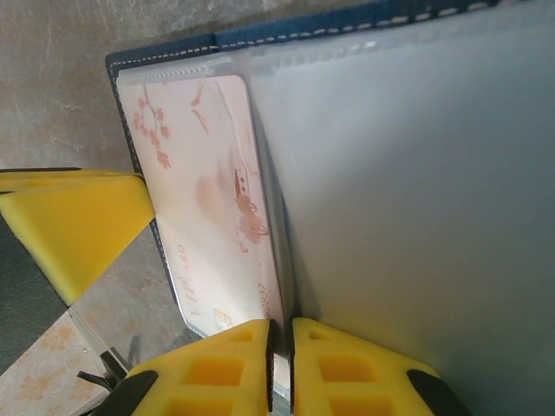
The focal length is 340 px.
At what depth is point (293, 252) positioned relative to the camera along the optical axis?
3.15 inches

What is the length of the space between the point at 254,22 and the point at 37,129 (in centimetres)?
23.4

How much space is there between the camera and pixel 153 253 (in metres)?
0.165

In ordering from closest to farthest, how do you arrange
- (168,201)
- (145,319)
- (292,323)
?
1. (292,323)
2. (168,201)
3. (145,319)

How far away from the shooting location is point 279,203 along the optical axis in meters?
0.075

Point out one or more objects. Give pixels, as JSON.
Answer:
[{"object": "clear sleeve", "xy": [416, 191]}]

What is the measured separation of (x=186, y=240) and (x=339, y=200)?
0.059 m

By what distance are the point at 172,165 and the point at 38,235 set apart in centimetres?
3.9

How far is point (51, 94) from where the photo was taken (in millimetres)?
180

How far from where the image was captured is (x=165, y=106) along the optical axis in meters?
0.087

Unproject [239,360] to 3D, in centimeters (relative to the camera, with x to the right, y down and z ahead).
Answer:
(-0.8, 3.1, 6.8)

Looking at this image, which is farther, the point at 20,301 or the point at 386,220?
the point at 20,301

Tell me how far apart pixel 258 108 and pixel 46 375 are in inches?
29.69

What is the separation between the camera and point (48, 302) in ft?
0.310

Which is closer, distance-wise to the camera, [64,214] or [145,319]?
[64,214]

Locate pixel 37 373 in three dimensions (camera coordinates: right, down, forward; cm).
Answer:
(-43.0, 29.8, 59.3)

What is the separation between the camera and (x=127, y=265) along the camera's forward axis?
0.210 meters

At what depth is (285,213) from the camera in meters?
0.076
